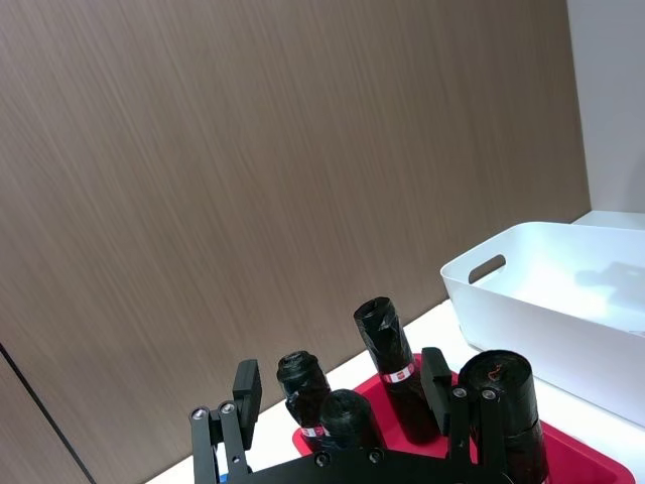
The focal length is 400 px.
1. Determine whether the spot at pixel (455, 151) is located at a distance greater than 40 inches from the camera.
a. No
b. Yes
a
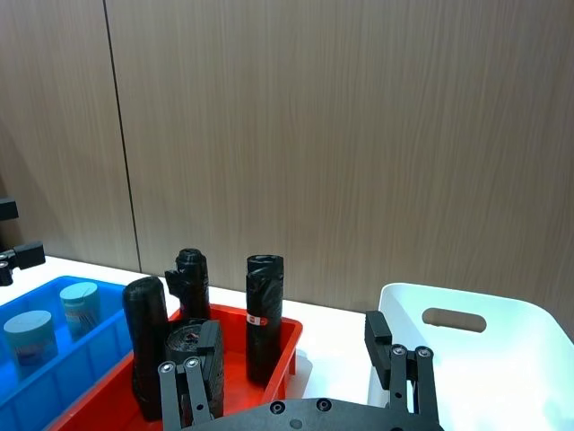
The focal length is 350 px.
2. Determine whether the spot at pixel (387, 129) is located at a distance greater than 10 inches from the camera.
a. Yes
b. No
a
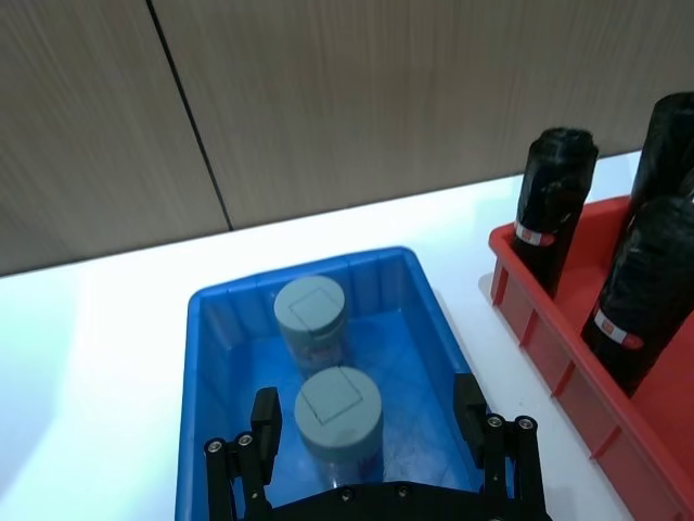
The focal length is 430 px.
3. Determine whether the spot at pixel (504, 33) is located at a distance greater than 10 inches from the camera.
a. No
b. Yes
b
